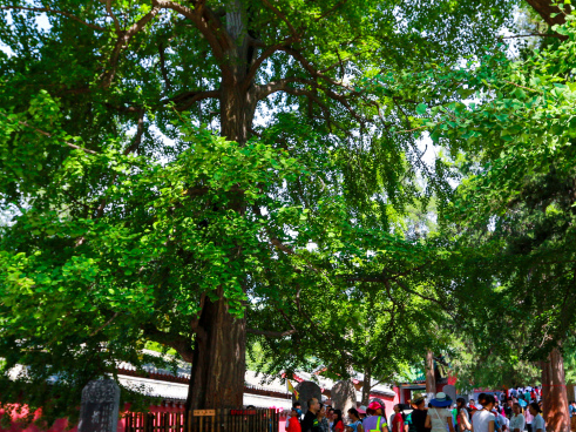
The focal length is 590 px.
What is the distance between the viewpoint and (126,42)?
41.8ft

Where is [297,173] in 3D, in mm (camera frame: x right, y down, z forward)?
(198, -685, 9916)

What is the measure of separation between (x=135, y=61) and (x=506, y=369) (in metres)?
24.1

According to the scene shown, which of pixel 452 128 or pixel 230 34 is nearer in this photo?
pixel 452 128

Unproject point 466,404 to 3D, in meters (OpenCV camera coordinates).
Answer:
(4.15, 4.37, 12.85)

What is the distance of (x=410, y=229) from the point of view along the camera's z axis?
2339 cm

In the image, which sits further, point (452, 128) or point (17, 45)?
point (17, 45)

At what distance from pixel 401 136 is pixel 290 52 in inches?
140

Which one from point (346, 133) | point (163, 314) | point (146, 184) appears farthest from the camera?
point (346, 133)

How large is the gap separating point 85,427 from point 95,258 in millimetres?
2992

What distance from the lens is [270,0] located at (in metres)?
11.9

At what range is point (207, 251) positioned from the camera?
883 centimetres

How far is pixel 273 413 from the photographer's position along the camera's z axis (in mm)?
12209

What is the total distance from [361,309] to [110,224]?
6550 mm

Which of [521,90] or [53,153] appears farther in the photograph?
[53,153]

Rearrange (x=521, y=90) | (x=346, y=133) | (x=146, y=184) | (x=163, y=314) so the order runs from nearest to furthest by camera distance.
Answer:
(x=521, y=90) < (x=146, y=184) < (x=163, y=314) < (x=346, y=133)

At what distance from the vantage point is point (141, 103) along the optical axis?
13.0 m

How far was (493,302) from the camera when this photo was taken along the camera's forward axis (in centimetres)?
1270

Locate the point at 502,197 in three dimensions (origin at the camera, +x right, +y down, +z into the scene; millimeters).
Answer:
(5499, -463, 14506)

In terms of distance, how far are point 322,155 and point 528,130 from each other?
233 inches

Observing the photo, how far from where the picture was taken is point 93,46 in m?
13.4

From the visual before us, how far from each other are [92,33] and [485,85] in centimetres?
927

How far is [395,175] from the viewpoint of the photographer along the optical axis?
13.8 m
